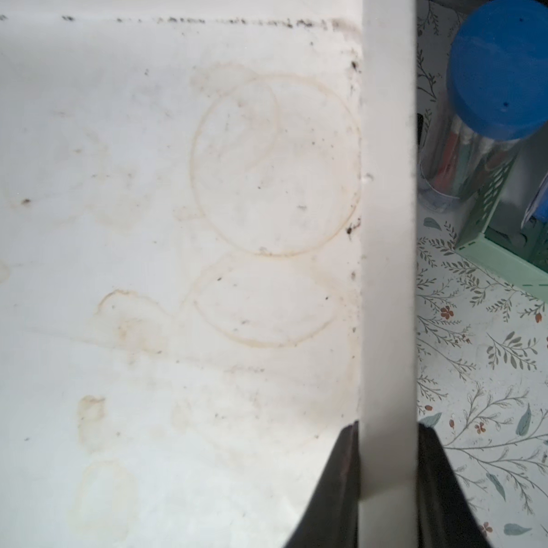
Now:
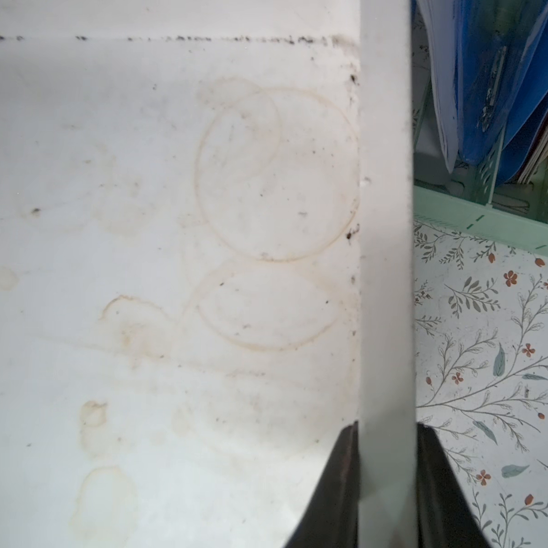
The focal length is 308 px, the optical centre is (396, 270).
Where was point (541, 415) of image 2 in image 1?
out of view
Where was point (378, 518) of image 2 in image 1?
moved
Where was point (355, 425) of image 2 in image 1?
on the gripper
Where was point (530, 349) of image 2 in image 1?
out of view
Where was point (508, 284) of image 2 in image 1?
out of view
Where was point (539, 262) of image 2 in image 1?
out of view
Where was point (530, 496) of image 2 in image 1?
out of view
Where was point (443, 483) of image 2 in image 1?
on the gripper
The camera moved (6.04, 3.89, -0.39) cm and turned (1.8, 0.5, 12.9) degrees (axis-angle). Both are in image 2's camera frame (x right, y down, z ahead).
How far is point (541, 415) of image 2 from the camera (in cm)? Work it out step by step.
Same point in image 1: out of view, so can't triangulate
Estimated depth ≈ 35.5 cm
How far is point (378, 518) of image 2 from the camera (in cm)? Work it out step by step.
Same point in image 1: it moved, so can't triangulate
Estimated depth ≈ 7.2 cm
